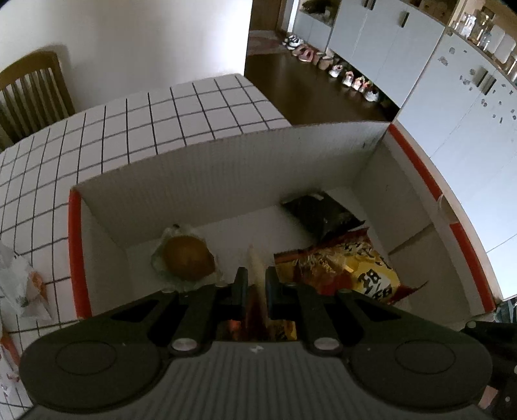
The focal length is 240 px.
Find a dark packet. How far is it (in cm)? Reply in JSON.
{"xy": [323, 213], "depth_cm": 22.7}
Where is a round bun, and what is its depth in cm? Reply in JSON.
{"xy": [187, 262], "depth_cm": 20.0}
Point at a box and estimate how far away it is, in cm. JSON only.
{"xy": [226, 168], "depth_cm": 18.7}
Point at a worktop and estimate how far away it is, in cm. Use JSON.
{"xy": [129, 123], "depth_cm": 30.9}
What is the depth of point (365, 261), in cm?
17.9
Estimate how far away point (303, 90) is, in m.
1.732
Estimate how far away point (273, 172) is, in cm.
21.5
